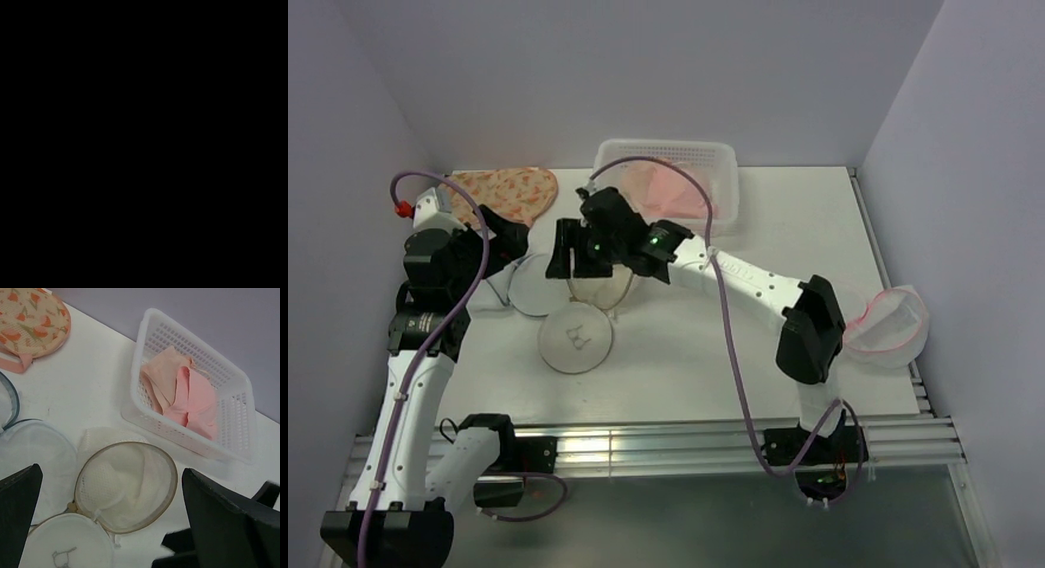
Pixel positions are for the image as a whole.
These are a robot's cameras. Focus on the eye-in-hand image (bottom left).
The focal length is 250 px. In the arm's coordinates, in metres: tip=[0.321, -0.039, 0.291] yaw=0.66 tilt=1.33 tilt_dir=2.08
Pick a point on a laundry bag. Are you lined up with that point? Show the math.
Laundry bag: at (86, 550)
Going straight down, the gripper lands at: (19, 517)
Gap right in the picture: about 0.113 m
Gap up in the picture: about -0.042 m
Picture right, in the arm's axes = (cos(yaw), sin(yaw)) = (cos(0.66), sin(0.66)) = (0.790, 0.613)
Picture up, in the arm's axes = (-sin(yaw), cos(yaw)) = (-0.613, 0.790)
Move = gap right * picture right + gap up * picture up = 0.113 * (0.790, 0.613) + (-0.042) * (-0.613, 0.790) = (0.115, 0.036) m
Goal = tip + move = (0.321, -0.039) + (0.115, 0.036) = (0.436, -0.003) m
Length of the move = sqrt(0.115^2 + 0.036^2) = 0.121 m
Lined up (within 0.02 m)? 0.121 >= 0.02, so no
